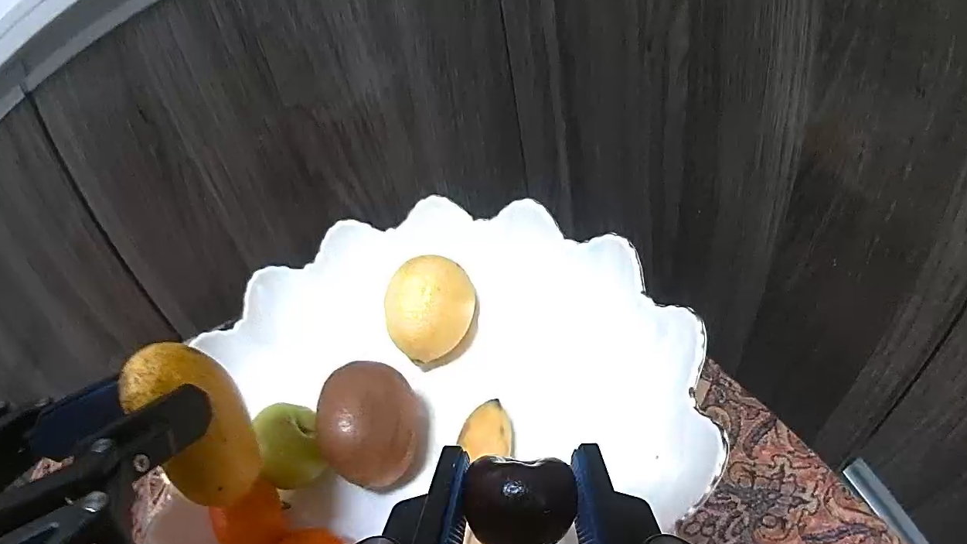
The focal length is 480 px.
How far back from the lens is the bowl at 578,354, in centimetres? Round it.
26
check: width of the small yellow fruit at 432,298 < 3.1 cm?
No
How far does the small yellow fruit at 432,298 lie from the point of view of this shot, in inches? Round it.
10
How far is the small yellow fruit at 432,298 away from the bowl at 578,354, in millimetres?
85
